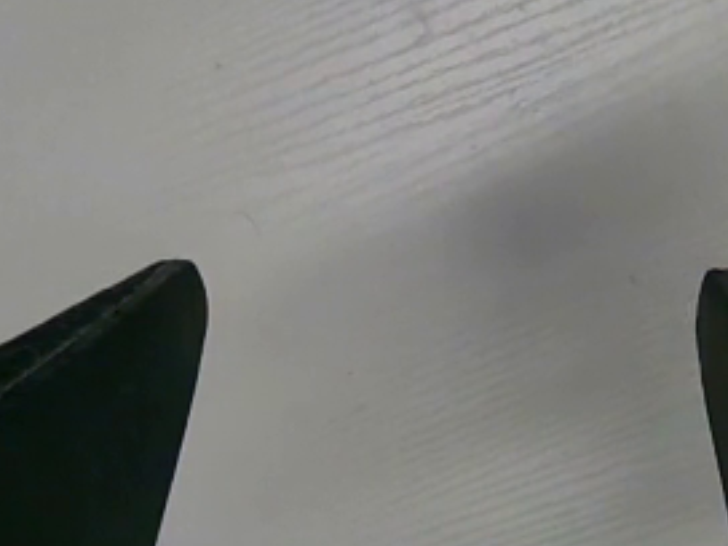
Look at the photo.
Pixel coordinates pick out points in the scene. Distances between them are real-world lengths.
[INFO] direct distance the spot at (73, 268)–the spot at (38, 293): 1.3 cm
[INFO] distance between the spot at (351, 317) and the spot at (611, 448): 8.0 cm
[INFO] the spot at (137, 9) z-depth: 29.6 cm
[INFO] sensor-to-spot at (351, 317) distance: 29.7 cm
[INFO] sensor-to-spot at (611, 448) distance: 28.8 cm
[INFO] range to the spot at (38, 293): 31.7 cm
